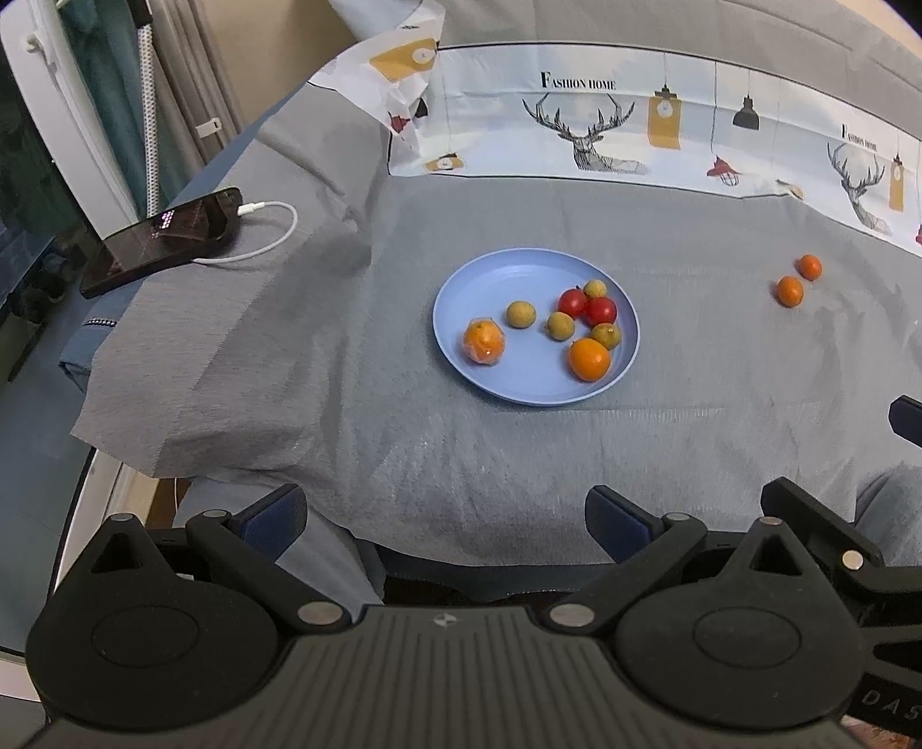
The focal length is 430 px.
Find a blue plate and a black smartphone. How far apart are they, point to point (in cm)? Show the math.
Blue plate: at (533, 373), depth ≈ 37.5 cm
Black smartphone: at (200, 227), depth ≈ 27.9 cm
Difference in the image plane ≈ 29.2 cm
Depth difference = 37.5 - 27.9 = 9.6 cm
Total distance = √(difference in the image plane² + depth difference²) = √(29.2² + 9.6²) = 30.7 cm
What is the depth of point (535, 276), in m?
0.436
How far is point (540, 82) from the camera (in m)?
0.560
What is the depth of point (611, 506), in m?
0.121
